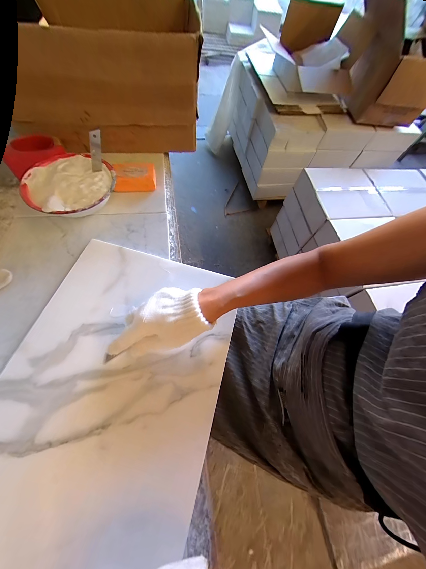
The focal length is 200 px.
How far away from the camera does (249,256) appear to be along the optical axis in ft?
4.069

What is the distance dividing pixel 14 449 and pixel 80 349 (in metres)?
0.128

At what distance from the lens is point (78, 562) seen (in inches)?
8.27

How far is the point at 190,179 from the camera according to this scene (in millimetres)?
1559

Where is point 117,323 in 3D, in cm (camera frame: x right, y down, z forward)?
(-15.6, 6.4, 32.2)

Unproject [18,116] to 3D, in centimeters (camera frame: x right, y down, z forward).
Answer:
(-42.5, -36.7, 43.1)

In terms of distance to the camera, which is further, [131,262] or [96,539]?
[131,262]

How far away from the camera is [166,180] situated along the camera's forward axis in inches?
19.94

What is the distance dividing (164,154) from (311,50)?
1.083m

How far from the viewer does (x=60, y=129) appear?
46.0 centimetres

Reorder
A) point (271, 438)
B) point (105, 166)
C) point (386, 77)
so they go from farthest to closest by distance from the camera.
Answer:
point (386, 77) → point (105, 166) → point (271, 438)

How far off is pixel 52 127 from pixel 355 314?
2.479 feet

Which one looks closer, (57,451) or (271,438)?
(57,451)

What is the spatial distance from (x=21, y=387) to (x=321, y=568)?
1313 millimetres

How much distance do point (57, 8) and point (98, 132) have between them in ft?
1.522

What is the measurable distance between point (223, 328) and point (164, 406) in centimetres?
14.3

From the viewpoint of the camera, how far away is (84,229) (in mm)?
406

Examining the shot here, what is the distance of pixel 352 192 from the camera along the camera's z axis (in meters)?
0.857

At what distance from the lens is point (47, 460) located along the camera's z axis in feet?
0.801

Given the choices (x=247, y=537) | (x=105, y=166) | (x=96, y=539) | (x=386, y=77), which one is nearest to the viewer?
(x=96, y=539)

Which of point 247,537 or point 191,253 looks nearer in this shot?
point 247,537

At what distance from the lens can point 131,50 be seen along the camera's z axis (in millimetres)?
363

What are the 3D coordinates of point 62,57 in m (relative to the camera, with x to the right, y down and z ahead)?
(-0.280, -0.423, 0.367)
